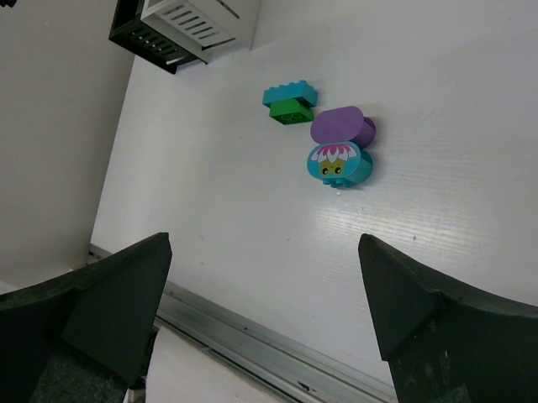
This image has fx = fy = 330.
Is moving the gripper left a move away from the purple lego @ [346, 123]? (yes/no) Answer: yes
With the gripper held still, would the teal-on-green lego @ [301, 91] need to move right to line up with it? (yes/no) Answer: no
